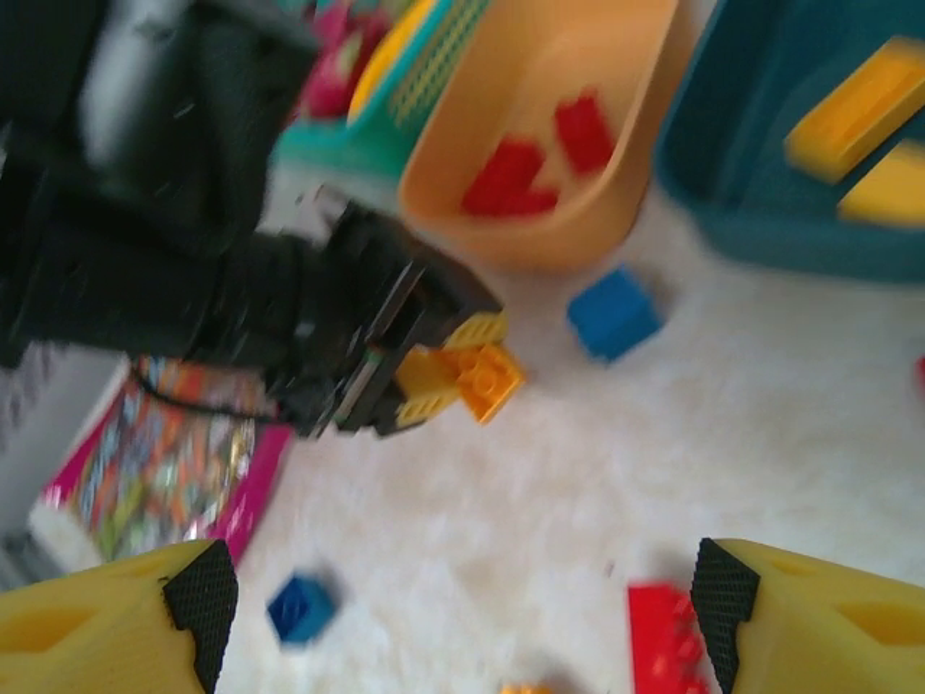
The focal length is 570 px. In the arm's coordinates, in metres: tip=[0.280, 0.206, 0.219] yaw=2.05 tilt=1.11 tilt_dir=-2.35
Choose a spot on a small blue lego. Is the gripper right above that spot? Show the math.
Small blue lego: at (612, 314)
Going straight down, the gripper lands at: (714, 654)
Offset right in the picture ≈ -0.010 m
Offset up in the picture ≈ 0.162 m
Picture right, in the arm's axes = (cos(yaw), sin(yaw)) = (cos(2.05), sin(2.05)) = (-0.461, 0.887)
Picture up, in the arm's axes = (-sin(yaw), cos(yaw)) = (-0.887, -0.461)
Move = offset right × picture right + offset up × picture up = -0.010 × (-0.461, 0.887) + 0.162 × (-0.887, -0.461) = (-0.139, -0.084) m
New position = tip + move = (0.280, 0.206) + (-0.139, -0.084) = (0.141, 0.122) m
Distance to move = √((-0.139)² + (-0.084)²) = 0.162 m
Lined up (within 0.02 m)? 0.162 ≥ 0.02, so no
